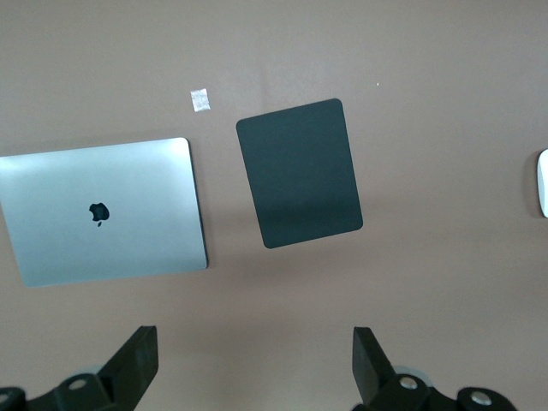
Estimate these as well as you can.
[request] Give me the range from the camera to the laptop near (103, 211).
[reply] 513 mm.
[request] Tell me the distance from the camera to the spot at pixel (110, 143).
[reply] It's 504 mm away.
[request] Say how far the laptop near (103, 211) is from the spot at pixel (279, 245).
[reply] Around 281 mm, point to point.
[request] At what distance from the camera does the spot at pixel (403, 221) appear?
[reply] Looks like 534 mm.
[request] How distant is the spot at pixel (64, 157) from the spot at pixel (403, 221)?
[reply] Somewhere around 535 mm.
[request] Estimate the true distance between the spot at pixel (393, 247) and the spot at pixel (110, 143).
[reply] Somewhere around 476 mm.
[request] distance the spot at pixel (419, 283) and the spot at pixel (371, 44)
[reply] Roughly 388 mm in a straight line.
